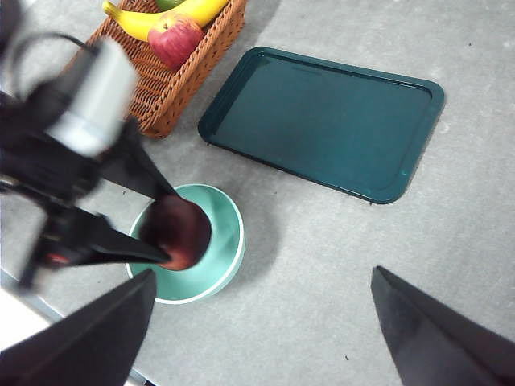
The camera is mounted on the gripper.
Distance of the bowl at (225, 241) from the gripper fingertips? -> 10.4 inches
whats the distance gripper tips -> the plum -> 7.6 inches
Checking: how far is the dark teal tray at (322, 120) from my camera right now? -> 17.1 inches
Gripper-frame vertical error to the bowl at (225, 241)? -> 4.6 inches down
